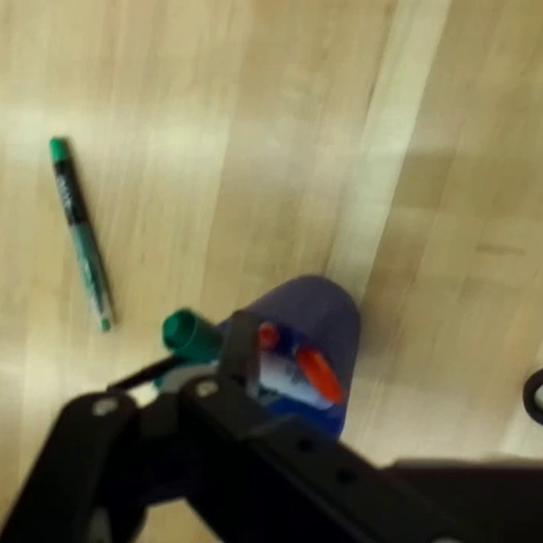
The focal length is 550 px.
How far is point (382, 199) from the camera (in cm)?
32.9
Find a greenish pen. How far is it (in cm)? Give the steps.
Pixel: (80, 234)
Edge pixels: (56, 137), (109, 330)
Apparent size = sqrt((109 - 56)**2 + (330 - 137)**2) = 200 px
Physical size ~ 13.6 cm
Distance = focal length * physical size / apparent size = 550 * 13.6 / 200 = 37.4 cm
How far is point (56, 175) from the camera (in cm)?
36.9
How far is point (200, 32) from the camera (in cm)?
32.5
